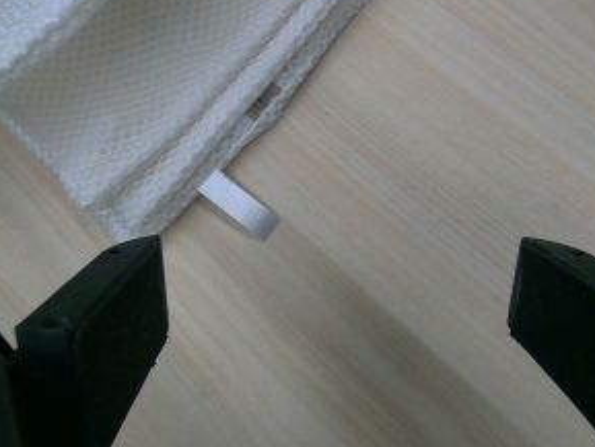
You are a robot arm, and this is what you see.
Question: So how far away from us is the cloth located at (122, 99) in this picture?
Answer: Approx. 19 cm

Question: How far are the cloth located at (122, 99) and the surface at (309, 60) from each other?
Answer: Approx. 8 cm

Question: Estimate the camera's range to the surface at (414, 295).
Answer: Approx. 16 cm

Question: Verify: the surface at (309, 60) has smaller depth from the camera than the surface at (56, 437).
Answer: No

